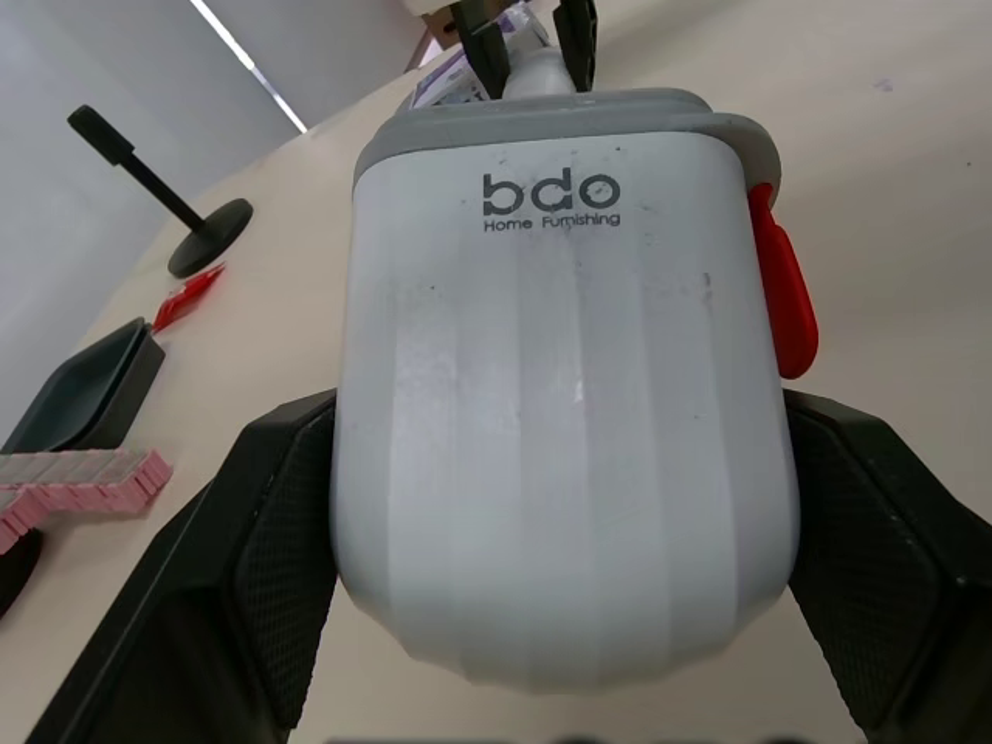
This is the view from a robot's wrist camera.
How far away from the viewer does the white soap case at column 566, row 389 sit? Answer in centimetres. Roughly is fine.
7 cm
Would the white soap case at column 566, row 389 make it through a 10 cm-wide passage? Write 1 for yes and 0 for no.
1
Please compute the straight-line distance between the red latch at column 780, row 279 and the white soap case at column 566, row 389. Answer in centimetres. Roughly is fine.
5 cm
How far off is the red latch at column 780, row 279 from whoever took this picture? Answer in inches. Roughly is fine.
4 in
